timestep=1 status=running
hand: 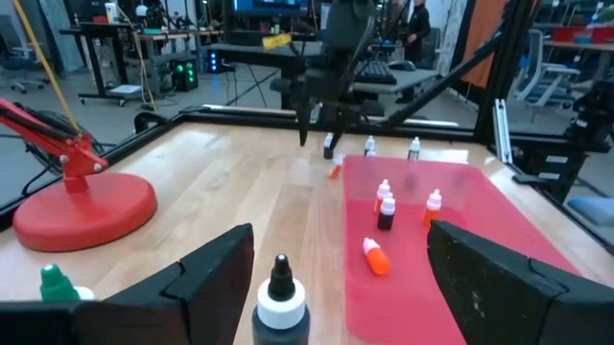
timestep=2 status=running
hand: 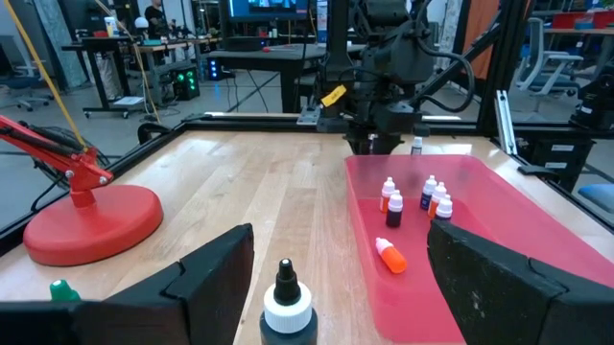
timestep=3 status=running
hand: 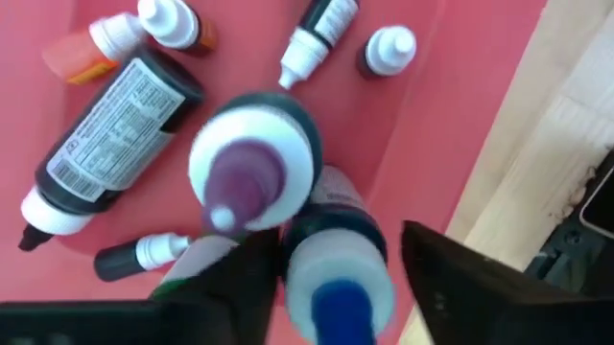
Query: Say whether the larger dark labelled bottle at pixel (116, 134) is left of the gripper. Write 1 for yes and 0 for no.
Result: 1
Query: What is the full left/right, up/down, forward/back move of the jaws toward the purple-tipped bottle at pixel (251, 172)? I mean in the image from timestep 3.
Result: left: 22 mm, then up: 34 mm, then back: 36 mm
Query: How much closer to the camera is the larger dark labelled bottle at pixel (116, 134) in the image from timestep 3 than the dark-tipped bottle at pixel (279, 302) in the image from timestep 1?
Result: 41 mm
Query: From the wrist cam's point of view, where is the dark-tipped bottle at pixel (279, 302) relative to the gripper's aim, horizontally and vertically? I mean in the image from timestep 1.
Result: left: 27 mm, then down: 71 mm
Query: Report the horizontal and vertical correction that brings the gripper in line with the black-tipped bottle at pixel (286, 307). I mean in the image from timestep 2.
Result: left: 23 mm, then down: 74 mm
